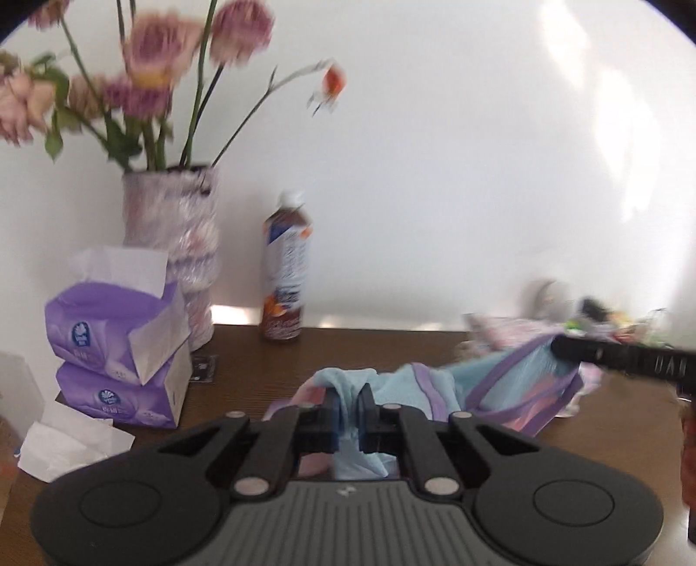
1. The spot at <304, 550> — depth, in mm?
The camera is 40 millimeters from the spot at <304, 550>.
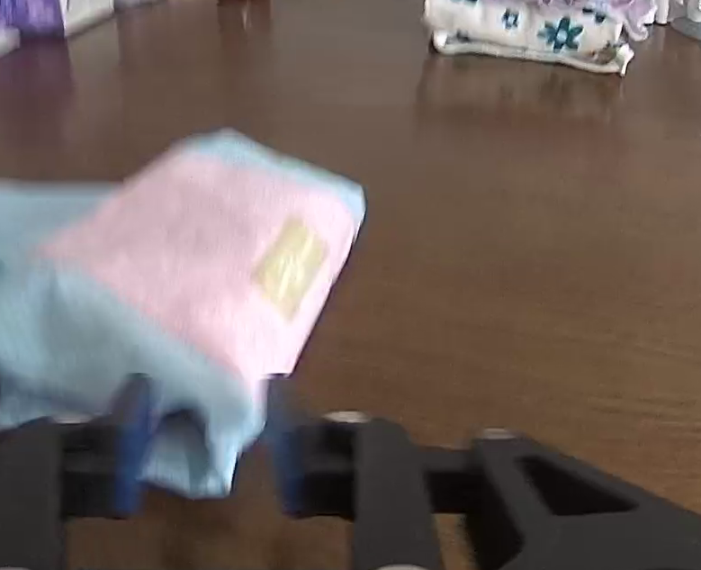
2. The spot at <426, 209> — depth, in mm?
The camera is 311 millimeters from the spot at <426, 209>.
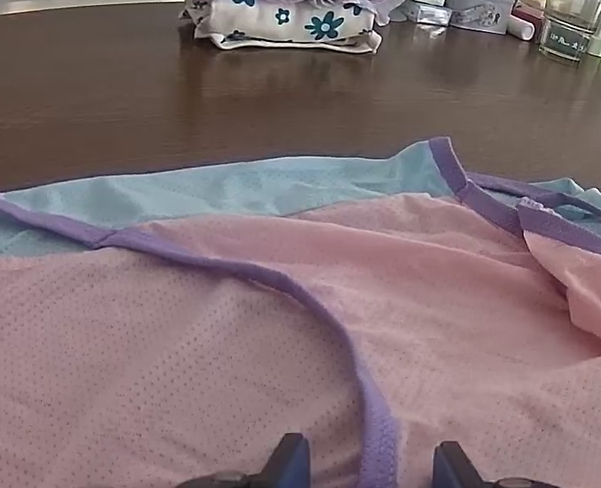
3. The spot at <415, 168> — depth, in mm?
The camera is 329 millimeters from the spot at <415, 168>.
